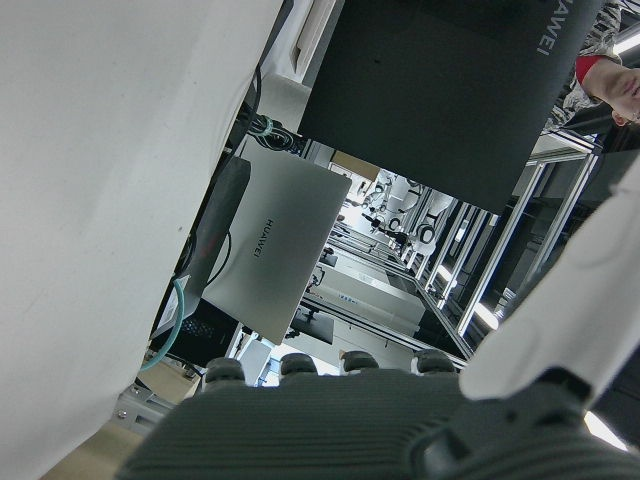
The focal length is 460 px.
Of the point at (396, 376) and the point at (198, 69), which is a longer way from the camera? the point at (198, 69)
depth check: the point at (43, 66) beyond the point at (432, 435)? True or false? true
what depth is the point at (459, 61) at 61.5 centimetres
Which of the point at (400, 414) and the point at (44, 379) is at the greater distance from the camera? the point at (44, 379)
